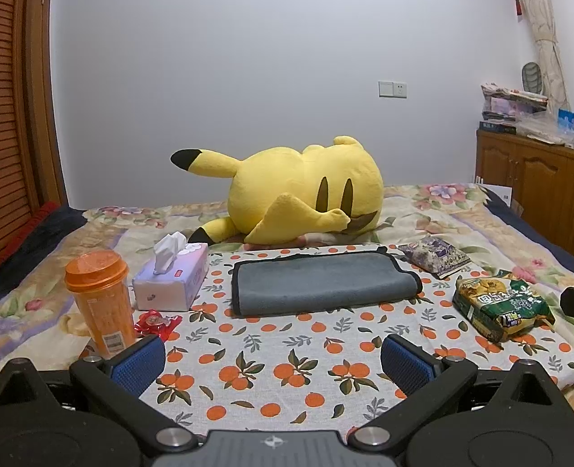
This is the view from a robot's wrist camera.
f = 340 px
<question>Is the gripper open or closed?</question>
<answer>The gripper is open.</answer>
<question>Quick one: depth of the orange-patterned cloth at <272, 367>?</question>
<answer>37.2 cm.</answer>
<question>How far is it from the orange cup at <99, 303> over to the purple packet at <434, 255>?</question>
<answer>55.7 cm.</answer>
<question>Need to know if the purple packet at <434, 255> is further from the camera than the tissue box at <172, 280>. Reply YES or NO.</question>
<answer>YES.</answer>
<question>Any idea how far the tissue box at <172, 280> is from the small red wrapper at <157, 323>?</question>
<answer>6.9 cm.</answer>
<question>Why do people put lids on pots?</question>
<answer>A lid keeps heat and steam in, so food cooks faster.</answer>
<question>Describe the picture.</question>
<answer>A gripper with blue pads faces a cloth-covered surface holding a yellow plush toy, a dark grey flat item, a tissue box, an orange-lidded container and some packets.</answer>
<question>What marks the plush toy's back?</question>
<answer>Dark brown stripes</answer>
